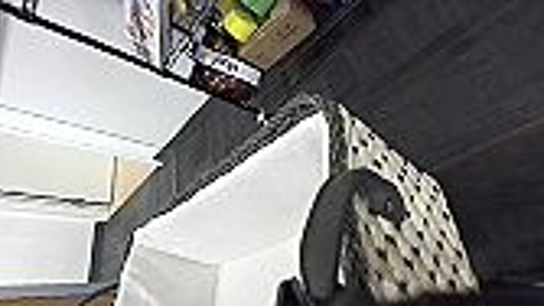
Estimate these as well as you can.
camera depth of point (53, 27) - 83.6 centimeters
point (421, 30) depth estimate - 95.8 centimeters
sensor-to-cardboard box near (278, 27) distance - 99.2 centimeters
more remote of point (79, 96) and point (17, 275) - point (17, 275)
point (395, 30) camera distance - 102.8 centimeters
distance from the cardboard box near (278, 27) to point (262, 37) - 6.9 centimeters
